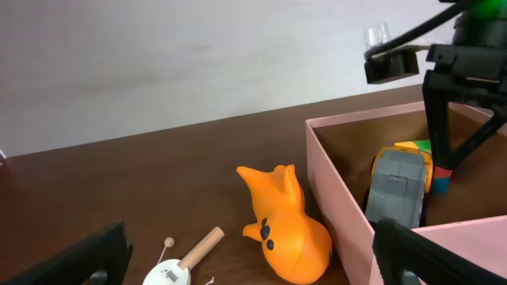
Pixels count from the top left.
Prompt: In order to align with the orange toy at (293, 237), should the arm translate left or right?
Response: Right, I think.

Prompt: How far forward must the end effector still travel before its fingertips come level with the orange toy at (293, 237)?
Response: Something like 9.4 cm.

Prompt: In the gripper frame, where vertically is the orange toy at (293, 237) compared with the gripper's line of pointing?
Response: Nudge it 10.0 cm down.

